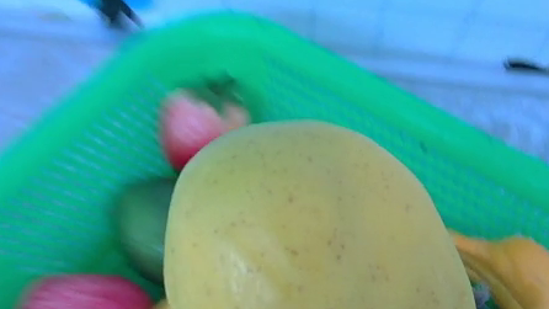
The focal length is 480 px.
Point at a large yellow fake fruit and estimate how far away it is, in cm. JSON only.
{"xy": [319, 287], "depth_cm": 6.6}
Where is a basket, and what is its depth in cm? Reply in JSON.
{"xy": [30, 219], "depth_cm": 25.7}
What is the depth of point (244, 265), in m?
0.066
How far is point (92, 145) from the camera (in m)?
0.280
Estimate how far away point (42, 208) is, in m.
0.263
